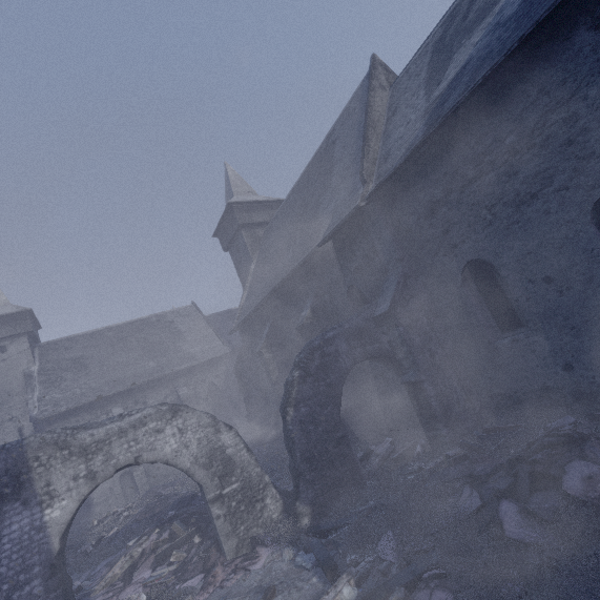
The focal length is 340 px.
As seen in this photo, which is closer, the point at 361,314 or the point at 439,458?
the point at 439,458

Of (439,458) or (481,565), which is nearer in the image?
(481,565)

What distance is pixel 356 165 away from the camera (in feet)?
37.6

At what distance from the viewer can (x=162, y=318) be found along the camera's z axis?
30.7 metres

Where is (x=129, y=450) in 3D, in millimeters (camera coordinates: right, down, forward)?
(-3814, 3380, 7588)

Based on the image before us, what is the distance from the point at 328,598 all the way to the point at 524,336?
21.7ft

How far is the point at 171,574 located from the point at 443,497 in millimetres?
7176

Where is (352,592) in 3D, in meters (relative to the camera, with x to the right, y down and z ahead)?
(0.80, 4.42, 4.97)

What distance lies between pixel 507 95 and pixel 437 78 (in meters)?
3.00

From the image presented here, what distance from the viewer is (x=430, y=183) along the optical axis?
343 inches

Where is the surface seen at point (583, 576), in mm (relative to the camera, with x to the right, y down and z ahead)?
(2893, 2813, 3295)

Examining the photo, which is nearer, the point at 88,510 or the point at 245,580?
the point at 245,580

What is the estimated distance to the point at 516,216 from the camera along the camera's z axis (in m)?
7.25

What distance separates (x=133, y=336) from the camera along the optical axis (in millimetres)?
28438

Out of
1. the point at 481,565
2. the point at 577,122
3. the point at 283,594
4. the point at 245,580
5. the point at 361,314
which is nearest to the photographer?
the point at 481,565

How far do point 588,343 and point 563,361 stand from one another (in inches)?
26.3

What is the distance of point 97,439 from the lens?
24.5ft

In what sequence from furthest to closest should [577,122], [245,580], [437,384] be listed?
[437,384] > [245,580] > [577,122]

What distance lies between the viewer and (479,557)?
4.37 meters

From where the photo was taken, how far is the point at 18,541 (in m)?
6.44

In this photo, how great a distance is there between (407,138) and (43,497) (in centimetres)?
1202

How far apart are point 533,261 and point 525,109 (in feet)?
10.00

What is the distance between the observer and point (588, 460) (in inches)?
182
